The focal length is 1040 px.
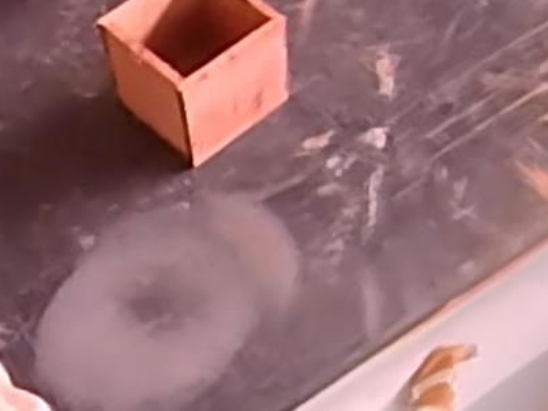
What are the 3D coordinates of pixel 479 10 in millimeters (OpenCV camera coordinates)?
(106, -101, 550)

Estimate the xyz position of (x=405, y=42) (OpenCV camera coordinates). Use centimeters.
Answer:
(6.7, -8.3, 53.9)

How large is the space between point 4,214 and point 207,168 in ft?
0.323

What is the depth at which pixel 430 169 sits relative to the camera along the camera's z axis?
494mm

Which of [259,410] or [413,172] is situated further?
[413,172]

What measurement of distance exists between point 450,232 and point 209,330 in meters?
0.118

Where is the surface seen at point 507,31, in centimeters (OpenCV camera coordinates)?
(11.8, -8.8, 53.9)

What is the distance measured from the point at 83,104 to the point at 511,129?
0.212m

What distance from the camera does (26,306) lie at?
45.3 centimetres

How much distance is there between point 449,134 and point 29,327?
8.55 inches

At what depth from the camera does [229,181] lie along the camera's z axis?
1.608 feet

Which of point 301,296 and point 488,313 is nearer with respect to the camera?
point 301,296

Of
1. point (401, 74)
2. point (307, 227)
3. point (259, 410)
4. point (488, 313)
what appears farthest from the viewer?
point (488, 313)

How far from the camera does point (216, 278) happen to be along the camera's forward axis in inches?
18.19

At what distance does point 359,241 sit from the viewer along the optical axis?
469mm

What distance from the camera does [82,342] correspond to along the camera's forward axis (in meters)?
0.441

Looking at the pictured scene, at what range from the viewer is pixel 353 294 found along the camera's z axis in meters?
0.453

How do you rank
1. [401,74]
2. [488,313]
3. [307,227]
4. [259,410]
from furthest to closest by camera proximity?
[488,313]
[401,74]
[307,227]
[259,410]

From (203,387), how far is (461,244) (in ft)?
0.432

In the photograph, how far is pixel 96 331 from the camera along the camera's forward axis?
444 mm

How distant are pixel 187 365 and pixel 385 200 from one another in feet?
0.399

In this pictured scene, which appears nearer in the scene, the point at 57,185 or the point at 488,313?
the point at 57,185

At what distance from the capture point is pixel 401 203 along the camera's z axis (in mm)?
483
